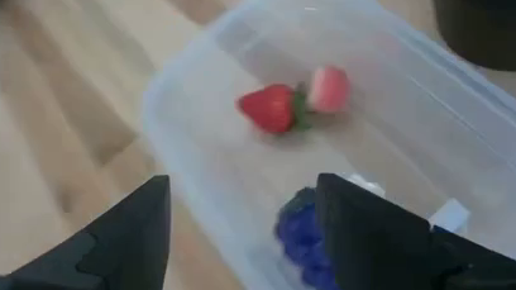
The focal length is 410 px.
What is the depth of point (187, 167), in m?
0.288
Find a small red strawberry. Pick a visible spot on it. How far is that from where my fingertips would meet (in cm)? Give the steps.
Where the fingertips would meet: pixel (244, 188), depth ~ 10.9 cm
Small red strawberry: pixel (272, 105), depth ~ 24.7 cm
Forward = object depth - fingertip depth = 24.7 - 10.9 = 13.8 cm
Right of the fingertips ~ 3.0 cm
Down from the fingertips ~ -2.6 cm
Distance = sqrt(forward**2 + right**2 + down**2) = sqrt(13.8**2 + 3.0**2 + (-2.6)**2) = 14.4 cm
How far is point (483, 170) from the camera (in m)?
0.221
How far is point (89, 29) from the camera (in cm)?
38.0
